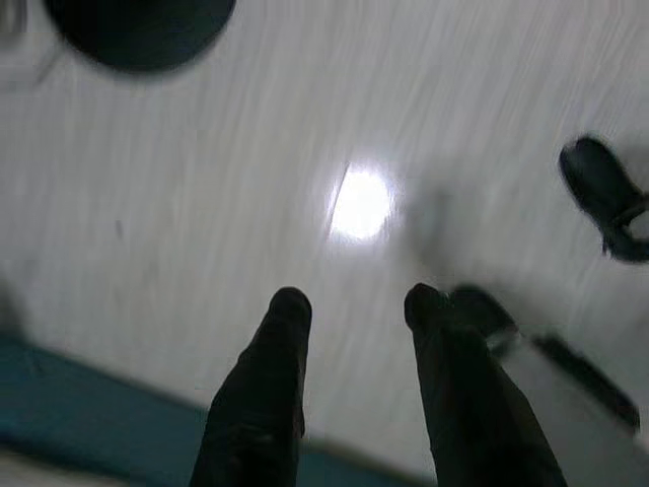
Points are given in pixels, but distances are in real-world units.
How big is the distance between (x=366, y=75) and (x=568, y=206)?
0.344 metres

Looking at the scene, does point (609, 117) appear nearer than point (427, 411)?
No

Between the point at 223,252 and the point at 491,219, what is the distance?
0.429 m

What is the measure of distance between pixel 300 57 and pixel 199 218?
30.4 cm

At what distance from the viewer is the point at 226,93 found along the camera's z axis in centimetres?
64.2

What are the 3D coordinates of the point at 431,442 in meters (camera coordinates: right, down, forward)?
(0.019, 0.035, 0.073)

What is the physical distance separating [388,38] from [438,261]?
1.090 ft

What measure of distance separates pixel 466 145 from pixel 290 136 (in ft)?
0.860

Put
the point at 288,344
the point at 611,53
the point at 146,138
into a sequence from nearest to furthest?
1. the point at 288,344
2. the point at 611,53
3. the point at 146,138

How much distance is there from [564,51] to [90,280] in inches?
34.65

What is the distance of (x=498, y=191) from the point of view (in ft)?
1.974

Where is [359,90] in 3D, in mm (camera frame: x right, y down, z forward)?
(50, -224, 605)

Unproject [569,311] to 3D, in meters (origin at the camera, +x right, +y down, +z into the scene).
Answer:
(0.366, 0.102, 0.619)

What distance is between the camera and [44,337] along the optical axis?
860mm

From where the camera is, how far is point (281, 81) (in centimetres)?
62.2

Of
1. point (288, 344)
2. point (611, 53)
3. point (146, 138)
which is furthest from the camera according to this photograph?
point (146, 138)

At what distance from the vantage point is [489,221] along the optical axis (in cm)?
61.1

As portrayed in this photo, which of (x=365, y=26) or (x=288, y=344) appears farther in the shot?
(x=365, y=26)

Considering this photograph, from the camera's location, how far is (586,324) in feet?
2.028

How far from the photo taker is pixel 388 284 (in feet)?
2.152

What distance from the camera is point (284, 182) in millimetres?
654

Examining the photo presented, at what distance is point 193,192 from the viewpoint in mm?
688
